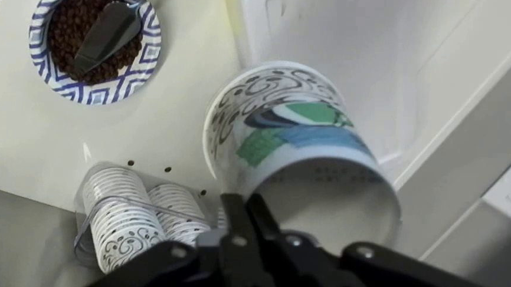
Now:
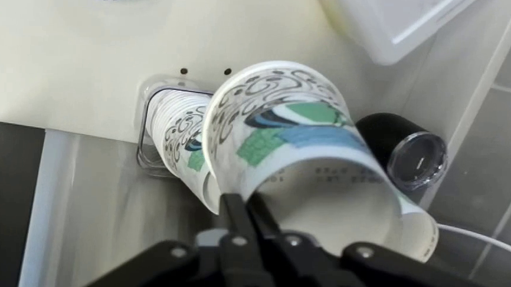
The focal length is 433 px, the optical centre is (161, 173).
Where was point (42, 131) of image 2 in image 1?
out of view
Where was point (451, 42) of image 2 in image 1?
hidden
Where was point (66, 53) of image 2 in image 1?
[27, 130]
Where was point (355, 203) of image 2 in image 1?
moved
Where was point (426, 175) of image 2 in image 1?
hidden
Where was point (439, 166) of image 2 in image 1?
hidden
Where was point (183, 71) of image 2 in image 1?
[130, 162]
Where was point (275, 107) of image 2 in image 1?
moved
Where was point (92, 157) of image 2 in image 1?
[32, 233]
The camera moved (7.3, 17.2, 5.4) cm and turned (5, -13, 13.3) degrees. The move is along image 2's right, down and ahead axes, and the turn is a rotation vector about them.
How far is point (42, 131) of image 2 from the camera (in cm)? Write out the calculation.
Match in image 1: out of view, so can't triangulate
Estimated depth ≈ 56.7 cm
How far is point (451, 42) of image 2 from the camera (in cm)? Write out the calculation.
Match in image 1: hidden, so can't triangulate
Estimated depth ≈ 61.0 cm
